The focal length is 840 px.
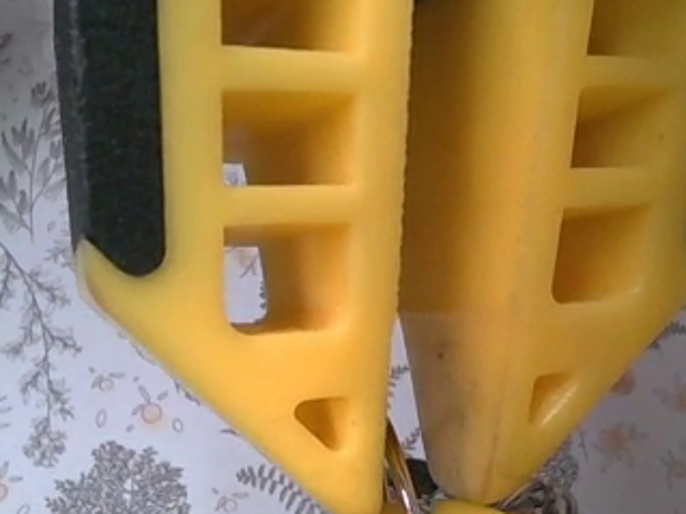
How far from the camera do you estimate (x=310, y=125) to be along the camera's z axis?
0.249 ft

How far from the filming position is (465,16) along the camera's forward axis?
0.288ft

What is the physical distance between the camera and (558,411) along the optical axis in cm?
8.7

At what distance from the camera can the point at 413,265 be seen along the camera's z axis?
0.337 feet

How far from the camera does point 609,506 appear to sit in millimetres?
436

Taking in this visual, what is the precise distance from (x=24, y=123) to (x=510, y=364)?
1.446 feet

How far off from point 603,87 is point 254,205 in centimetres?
3.4

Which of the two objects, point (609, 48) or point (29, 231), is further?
point (29, 231)

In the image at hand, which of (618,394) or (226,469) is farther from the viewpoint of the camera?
(618,394)

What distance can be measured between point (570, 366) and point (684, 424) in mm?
430

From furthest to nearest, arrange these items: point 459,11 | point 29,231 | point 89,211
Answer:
point 29,231
point 459,11
point 89,211

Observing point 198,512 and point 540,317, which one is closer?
point 540,317

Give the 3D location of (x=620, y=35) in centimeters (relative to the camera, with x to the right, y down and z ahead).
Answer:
(2.8, -2.3, 8.3)

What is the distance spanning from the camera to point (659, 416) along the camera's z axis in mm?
468

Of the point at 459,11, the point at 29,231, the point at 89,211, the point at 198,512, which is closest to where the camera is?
the point at 89,211

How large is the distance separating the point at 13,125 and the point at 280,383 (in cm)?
43.9

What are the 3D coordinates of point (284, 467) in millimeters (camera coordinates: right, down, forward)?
(-5, 19, 79)

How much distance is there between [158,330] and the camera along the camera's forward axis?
7.0 cm

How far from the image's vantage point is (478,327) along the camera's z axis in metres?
0.088

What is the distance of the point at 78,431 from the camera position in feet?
1.310

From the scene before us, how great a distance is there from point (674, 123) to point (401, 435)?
363mm

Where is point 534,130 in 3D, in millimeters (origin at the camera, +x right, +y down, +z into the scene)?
(18, -12, 76)
